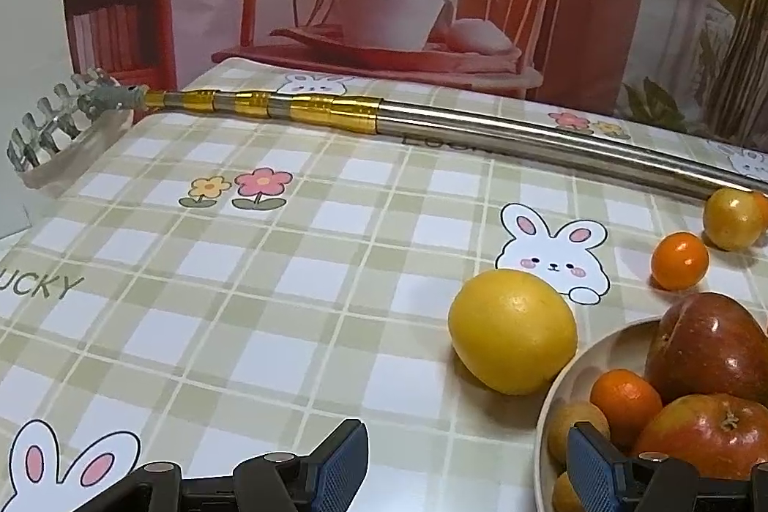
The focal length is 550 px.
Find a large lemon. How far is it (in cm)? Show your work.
Location: (513, 330)
Edges: (465, 283), (555, 373)
Size in the image = sqrt((555 - 465)^2 + (373 - 283)^2) = 127 px
Real size: about 5.6 cm
Distance from the camera = focal length * real size / size in the image = 550 * 5.6 / 127 = 24.3 cm
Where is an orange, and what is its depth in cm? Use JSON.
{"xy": [680, 261], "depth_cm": 30.9}
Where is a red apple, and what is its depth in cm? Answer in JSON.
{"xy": [709, 347], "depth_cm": 21.0}
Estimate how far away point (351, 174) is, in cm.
37.8
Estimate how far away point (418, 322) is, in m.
0.279
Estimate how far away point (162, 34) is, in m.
0.620
